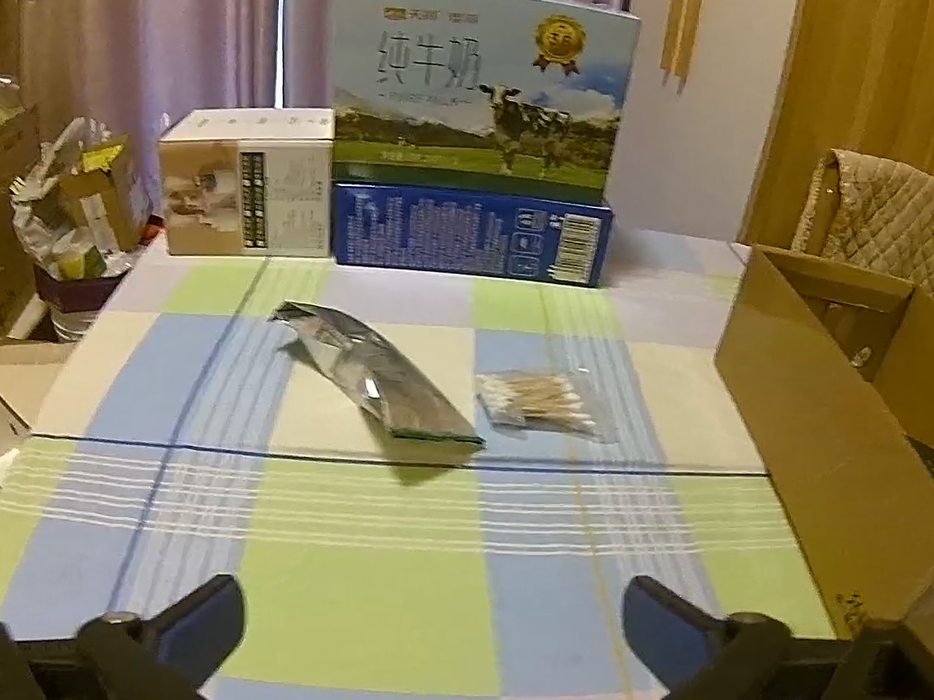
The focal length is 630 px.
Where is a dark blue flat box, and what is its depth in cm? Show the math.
Pixel: (470, 238)
Edge pixels: (332, 220), (608, 245)
Size in pixels = sqrt((608 - 332)**2 + (245 - 220)**2) = 277 px
Real size ~ 28.3 cm
Depth = focal length * real size / size in pixels = 630 * 28.3 / 277 = 64.4 cm
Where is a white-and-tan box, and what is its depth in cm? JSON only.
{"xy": [245, 184], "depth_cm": 57.6}
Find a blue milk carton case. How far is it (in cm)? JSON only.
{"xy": [483, 112], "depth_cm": 53.0}
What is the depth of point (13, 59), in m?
1.214
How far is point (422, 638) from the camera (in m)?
0.334
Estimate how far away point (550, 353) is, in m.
0.549
